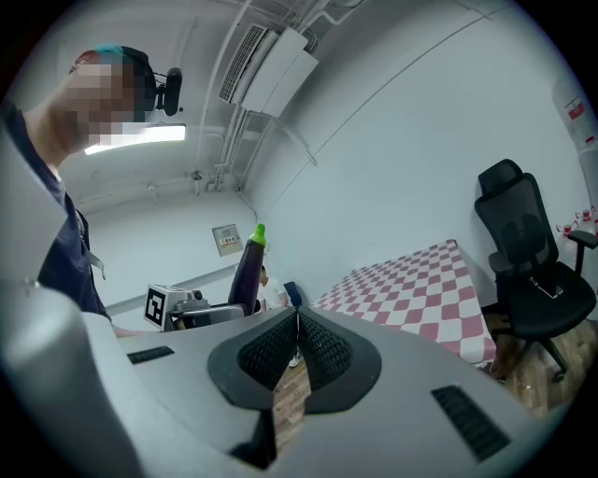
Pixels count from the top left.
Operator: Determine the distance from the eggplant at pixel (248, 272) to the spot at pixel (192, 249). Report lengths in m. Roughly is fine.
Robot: 2.52 m.
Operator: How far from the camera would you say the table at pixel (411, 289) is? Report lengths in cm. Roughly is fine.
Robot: 57 cm.
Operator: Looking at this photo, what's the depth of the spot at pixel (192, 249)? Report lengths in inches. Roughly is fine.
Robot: 80 in.
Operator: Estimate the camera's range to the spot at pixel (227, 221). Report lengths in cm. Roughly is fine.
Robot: 255 cm.
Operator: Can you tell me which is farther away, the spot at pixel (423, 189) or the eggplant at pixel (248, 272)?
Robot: The spot at pixel (423, 189).
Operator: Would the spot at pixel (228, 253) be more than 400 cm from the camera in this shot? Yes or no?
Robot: No.
